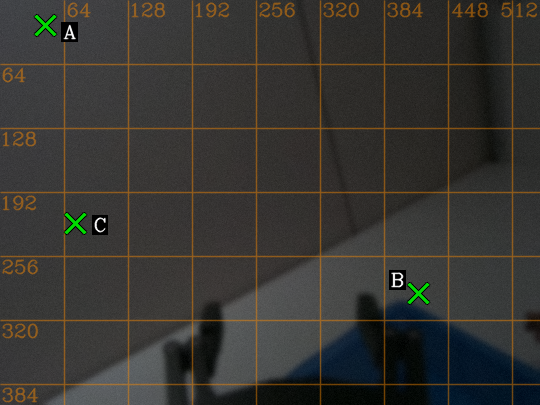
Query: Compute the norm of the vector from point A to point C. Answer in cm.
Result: Approximately 24.7 centimeters.
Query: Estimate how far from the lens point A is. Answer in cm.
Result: Approximately 39.9 centimeters.
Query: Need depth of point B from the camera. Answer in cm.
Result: Approximately 45.2 centimeters.
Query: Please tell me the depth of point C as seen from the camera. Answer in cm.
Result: Approximately 44.2 centimeters.
